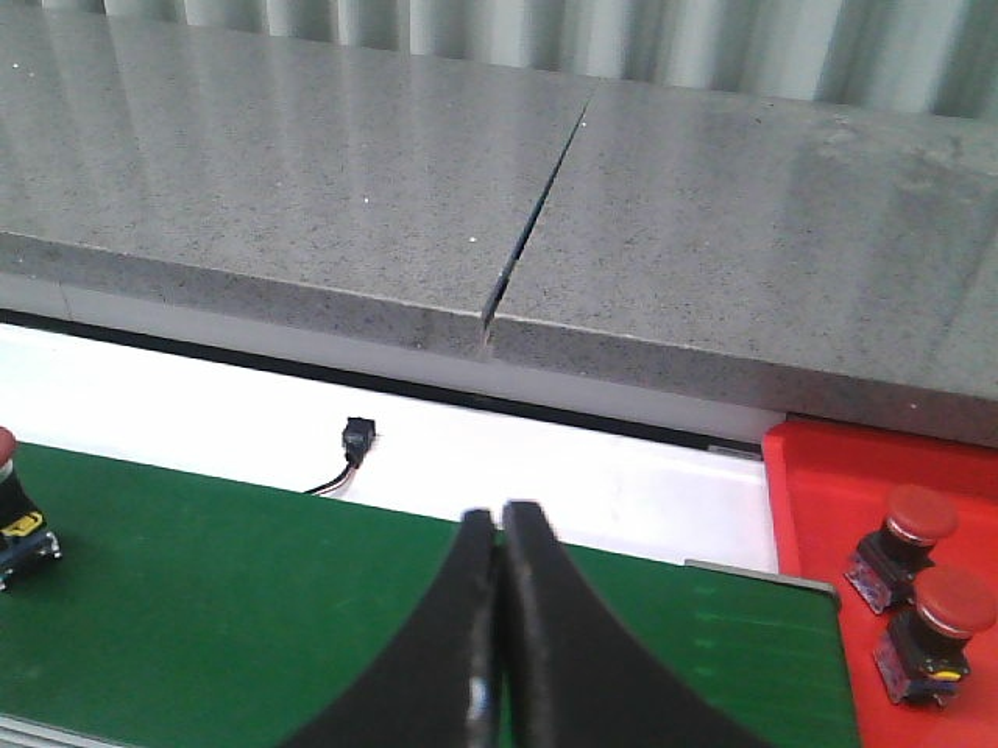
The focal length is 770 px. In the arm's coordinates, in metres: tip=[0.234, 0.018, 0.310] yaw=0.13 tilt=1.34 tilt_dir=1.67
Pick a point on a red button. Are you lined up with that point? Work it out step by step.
Red button: pixel (955, 600)
Spot straight below the gripper: below the picture
Offset right in the picture ≈ 0.238 m
Offset up in the picture ≈ 0.170 m
Picture right, in the arm's axes = (cos(yaw), sin(yaw)) = (cos(0.13), sin(0.13)) = (0.992, 0.130)
Picture up, in the arm's axes = (-sin(yaw), cos(yaw)) = (-0.130, 0.992)
Move = offset right × picture right + offset up × picture up = 0.238 × (0.992, 0.130) + 0.170 × (-0.130, 0.992) = (0.214, 0.200) m
Goal = tip + move = (0.234, 0.018) + (0.214, 0.200) = (0.448, 0.218) m
Length of the move = √(0.214² + 0.200²) = 0.293 m
Lined up (within 0.02 m)? 0.293 ≥ 0.02, so no
